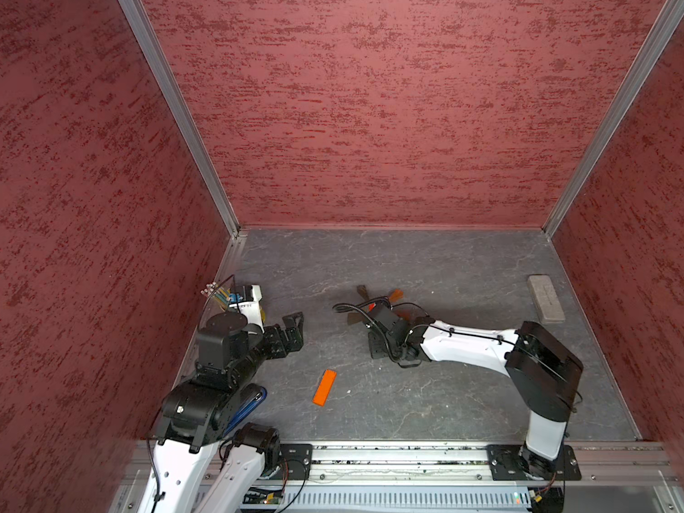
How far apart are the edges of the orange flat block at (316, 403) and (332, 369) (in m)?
0.091
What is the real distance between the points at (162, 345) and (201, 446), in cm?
56.0
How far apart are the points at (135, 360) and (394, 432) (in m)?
0.632
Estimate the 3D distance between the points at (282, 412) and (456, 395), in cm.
44.5
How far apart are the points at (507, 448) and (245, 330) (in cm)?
66.5
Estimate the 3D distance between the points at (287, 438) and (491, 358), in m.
0.553
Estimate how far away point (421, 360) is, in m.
0.658
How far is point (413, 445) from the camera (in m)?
0.788
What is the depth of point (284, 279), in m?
1.089
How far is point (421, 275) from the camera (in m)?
1.108
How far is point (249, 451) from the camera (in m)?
0.634
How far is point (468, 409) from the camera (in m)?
0.835
